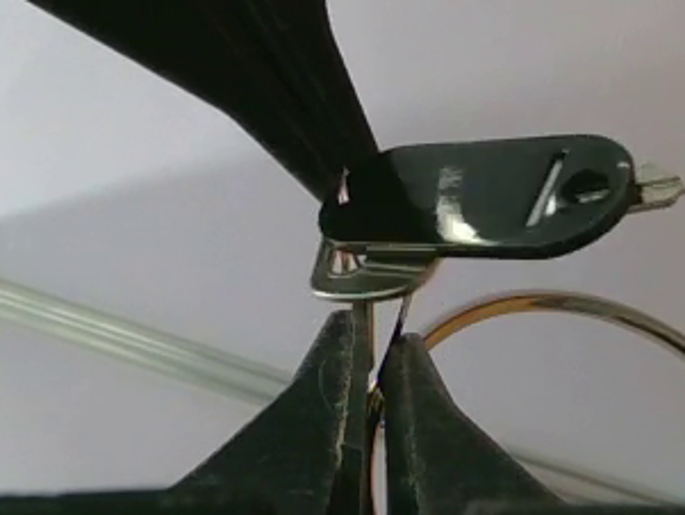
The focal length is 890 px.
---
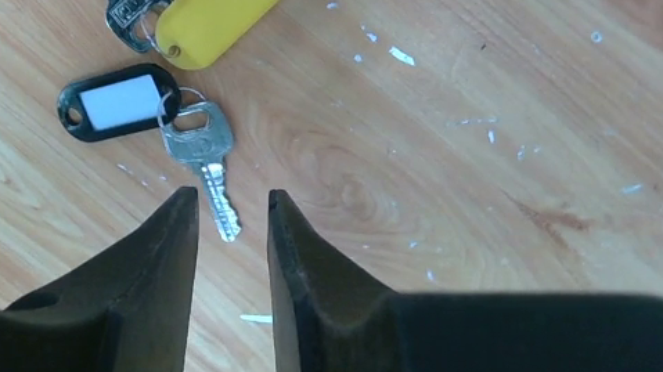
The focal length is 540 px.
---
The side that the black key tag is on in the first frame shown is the right.
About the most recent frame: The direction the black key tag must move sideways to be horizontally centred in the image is right.
